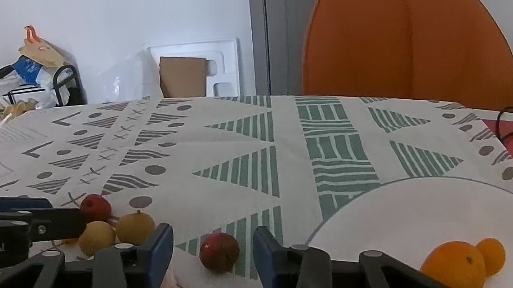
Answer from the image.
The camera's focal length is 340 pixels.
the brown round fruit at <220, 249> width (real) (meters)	0.024
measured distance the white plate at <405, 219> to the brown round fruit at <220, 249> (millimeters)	118
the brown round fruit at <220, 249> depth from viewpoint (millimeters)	196
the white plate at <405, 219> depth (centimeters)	18.2
